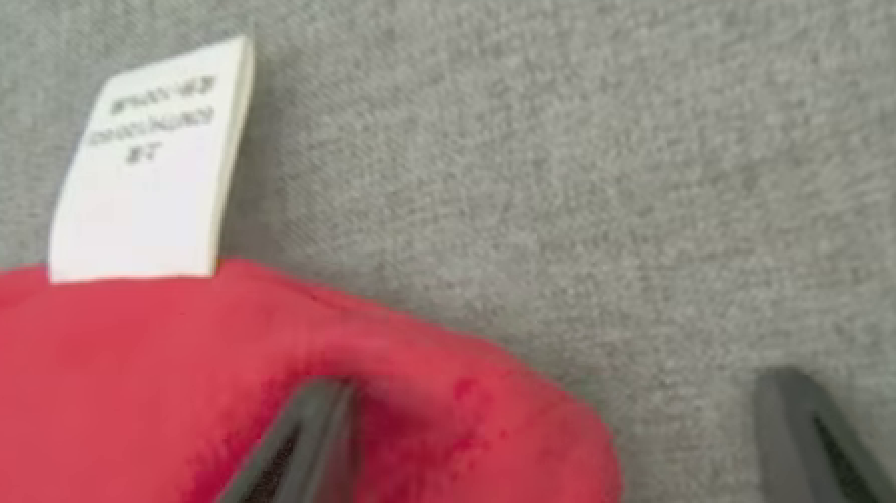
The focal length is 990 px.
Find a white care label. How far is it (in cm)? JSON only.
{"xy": [147, 183], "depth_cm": 12.9}
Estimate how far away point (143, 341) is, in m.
0.12
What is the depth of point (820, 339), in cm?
9.5
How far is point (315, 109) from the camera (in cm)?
13.3
